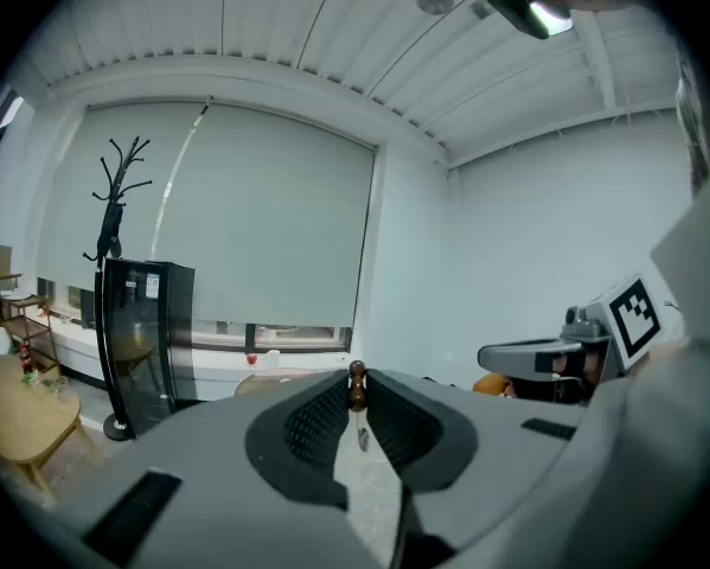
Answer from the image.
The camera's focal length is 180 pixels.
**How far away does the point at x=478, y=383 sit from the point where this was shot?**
96.8 centimetres

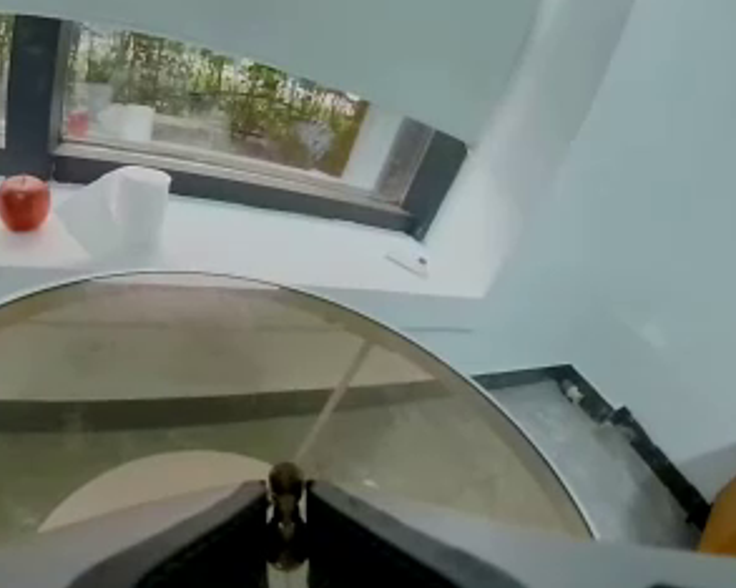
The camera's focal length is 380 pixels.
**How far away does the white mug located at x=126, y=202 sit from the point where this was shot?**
44.7 centimetres

